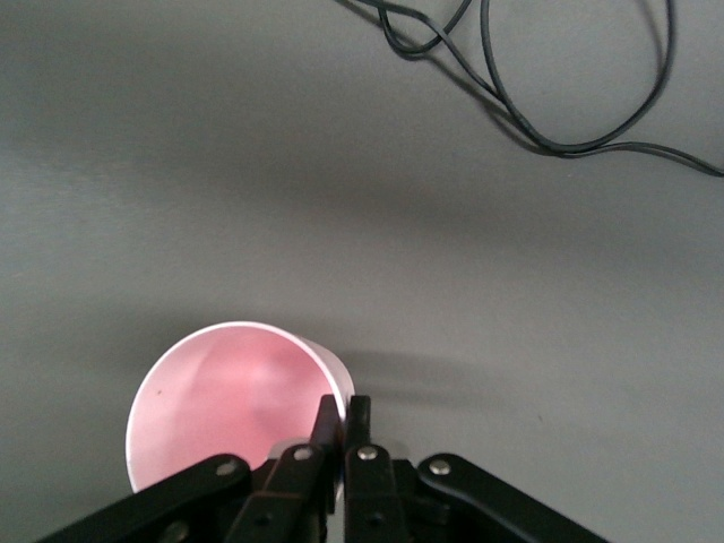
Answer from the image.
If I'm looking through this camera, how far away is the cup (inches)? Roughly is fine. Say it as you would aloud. eight inches
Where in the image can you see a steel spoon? not in view
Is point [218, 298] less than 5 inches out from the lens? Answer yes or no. no
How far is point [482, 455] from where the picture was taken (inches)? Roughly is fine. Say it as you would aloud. eleven inches
